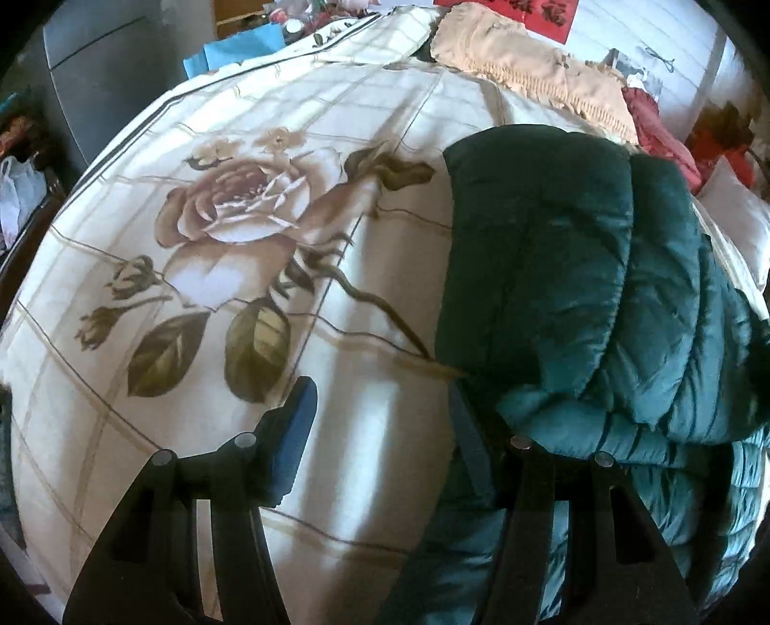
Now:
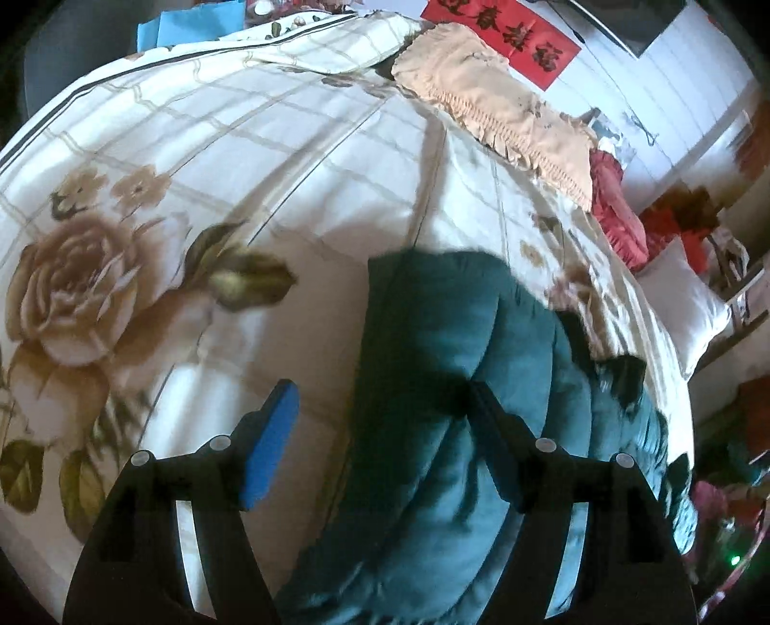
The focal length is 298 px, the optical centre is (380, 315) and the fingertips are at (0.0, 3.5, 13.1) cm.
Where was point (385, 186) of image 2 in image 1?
[471, 124]
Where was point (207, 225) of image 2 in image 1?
[352, 150]
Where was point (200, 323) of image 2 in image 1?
[376, 193]
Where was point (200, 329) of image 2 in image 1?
[376, 197]
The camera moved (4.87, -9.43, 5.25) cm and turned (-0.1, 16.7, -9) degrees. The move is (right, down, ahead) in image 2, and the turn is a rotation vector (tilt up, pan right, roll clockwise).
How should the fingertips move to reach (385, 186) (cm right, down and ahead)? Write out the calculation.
Same point in image 1: (471, 124)
Lens distortion: too large to triangulate
Depth ≈ 25.6 cm
Right of the camera ≈ 0.4 cm
Down from the camera ≈ -11.8 cm
From the fingertips = (right, down, depth) − fingertips = (0.4, -11.8, 25.6) − (0.0, 3.5, 13.1) = (0.4, -15.3, 12.5) cm
Between the fingers? no
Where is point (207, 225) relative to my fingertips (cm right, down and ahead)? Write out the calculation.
Same point in image 1: (352, 150)
Lens distortion: too large to triangulate
Depth ≈ 16.9 cm
Right of the camera ≈ -11.7 cm
Down from the camera ≈ -6.0 cm
From the fingertips = (right, down, depth) − fingertips = (-11.7, -6.0, 16.9) − (0.0, 3.5, 13.1) = (-11.7, -9.5, 3.8) cm
Between the fingers? no
